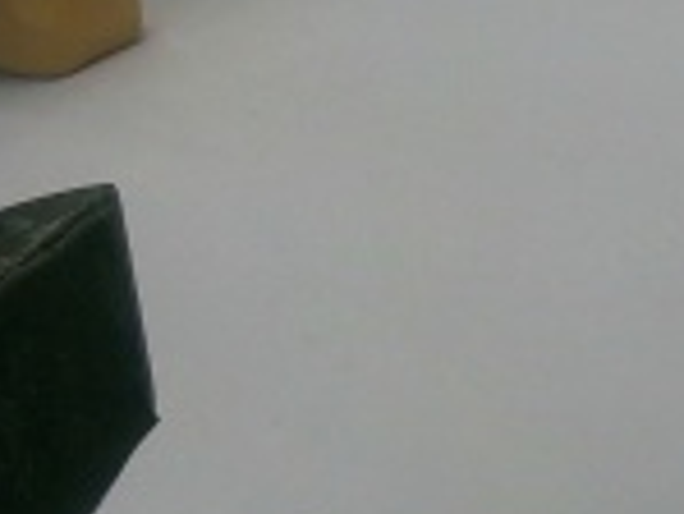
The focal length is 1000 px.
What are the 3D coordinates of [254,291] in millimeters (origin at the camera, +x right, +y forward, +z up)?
(-22, 287, -9)

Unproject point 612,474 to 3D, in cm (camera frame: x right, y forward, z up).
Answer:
(5.6, 20.0, -4.5)

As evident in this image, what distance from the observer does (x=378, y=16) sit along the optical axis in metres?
0.450

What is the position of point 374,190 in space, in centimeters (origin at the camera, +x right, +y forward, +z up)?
(1.2, 32.1, 2.1)

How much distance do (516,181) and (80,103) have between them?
19.7cm

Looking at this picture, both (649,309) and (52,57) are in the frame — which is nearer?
(649,309)

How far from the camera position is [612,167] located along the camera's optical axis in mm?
302

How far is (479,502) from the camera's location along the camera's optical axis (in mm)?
203

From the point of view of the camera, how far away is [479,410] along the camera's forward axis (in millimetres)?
226

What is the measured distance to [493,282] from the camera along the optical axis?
0.265m

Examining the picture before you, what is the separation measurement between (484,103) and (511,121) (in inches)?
0.75

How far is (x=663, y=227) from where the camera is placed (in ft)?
0.885

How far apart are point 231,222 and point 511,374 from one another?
119mm

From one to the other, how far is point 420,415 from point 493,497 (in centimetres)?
3.2

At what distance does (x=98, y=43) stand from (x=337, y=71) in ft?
0.358

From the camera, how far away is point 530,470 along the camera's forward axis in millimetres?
208

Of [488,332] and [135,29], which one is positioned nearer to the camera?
[488,332]

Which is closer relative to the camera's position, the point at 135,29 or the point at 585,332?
the point at 585,332

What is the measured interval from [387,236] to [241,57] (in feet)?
0.561

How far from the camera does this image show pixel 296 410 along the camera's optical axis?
24.1 centimetres

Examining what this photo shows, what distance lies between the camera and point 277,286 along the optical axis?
0.938 ft
